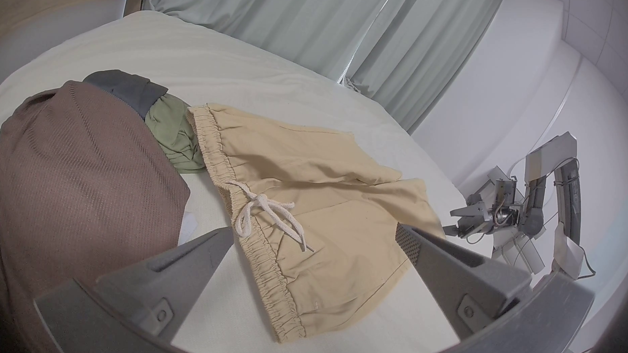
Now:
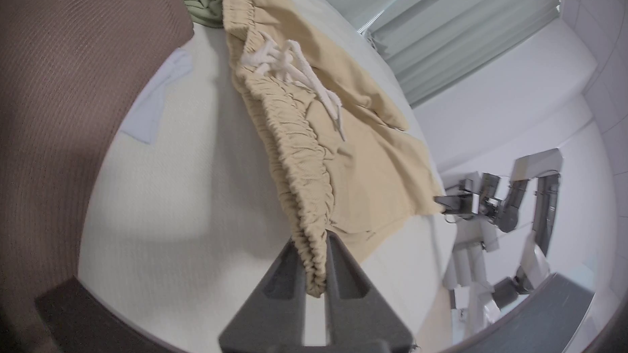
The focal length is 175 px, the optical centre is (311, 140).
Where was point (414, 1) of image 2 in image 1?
[378, 36]
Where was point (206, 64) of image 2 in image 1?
[206, 214]
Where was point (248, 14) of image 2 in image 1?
[226, 164]
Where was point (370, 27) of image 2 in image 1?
[347, 74]
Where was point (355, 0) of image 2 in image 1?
[325, 56]
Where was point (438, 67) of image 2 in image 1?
[422, 85]
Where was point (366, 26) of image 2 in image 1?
[343, 75]
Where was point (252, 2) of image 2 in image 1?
[225, 154]
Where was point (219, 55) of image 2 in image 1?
[214, 200]
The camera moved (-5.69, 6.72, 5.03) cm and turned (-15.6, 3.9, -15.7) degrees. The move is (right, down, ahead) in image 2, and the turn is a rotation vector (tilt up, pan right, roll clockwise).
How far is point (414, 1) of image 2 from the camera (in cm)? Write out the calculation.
In image 1: (378, 36)
Lens distortion: too large to triangulate
Depth: about 93.7 cm
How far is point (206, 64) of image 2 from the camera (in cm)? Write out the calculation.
In image 1: (206, 214)
Lens distortion: too large to triangulate
Depth: about 13.3 cm
